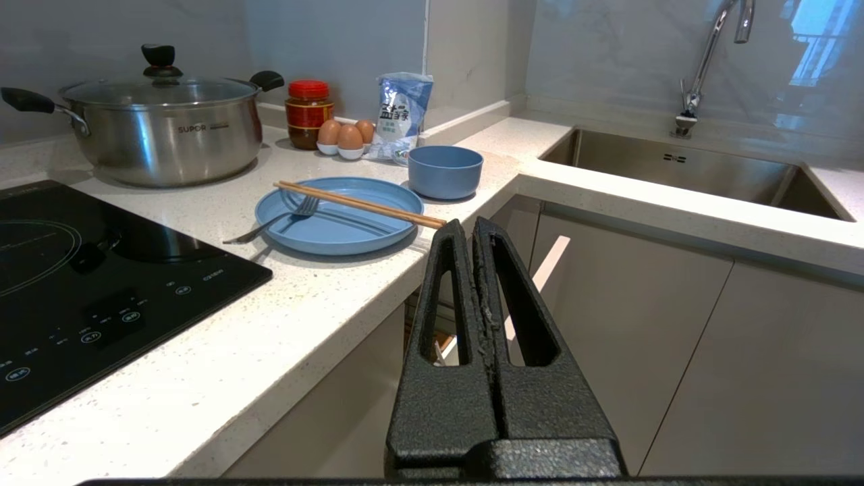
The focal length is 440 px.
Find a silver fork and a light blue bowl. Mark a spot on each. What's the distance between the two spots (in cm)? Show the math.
Silver fork: pixel (307, 207), depth ≈ 57.4 cm
Light blue bowl: pixel (445, 171), depth ≈ 61.7 cm
Offset across the image ≈ 19.0 cm
Depth offset = 61.7 − 57.4 = 4.3 cm
Distance = √(offset across the image² + depth offset²) = √(19.0² + 4.3²) = 19.5 cm
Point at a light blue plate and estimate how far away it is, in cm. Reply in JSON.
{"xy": [337, 219], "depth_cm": 56.0}
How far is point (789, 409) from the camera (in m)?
0.749
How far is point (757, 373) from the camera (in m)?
0.749
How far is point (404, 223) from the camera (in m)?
0.554
